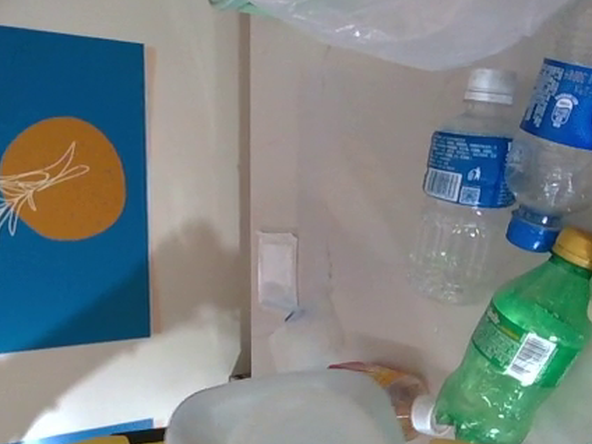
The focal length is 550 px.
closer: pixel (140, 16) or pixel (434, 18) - pixel (434, 18)
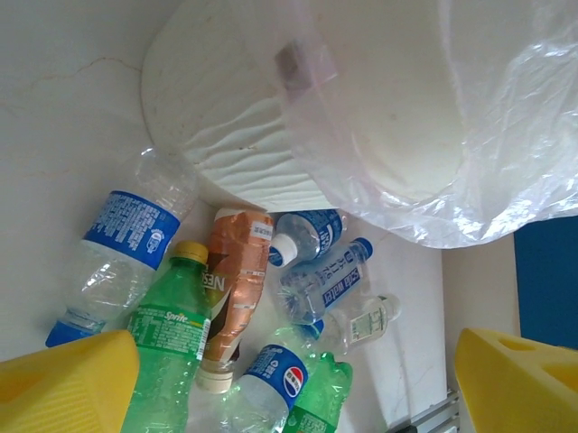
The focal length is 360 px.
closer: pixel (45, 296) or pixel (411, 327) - pixel (45, 296)
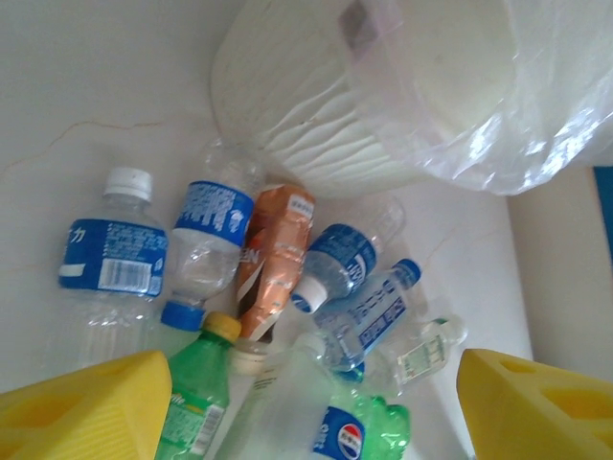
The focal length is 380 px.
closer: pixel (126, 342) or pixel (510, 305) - pixel (126, 342)
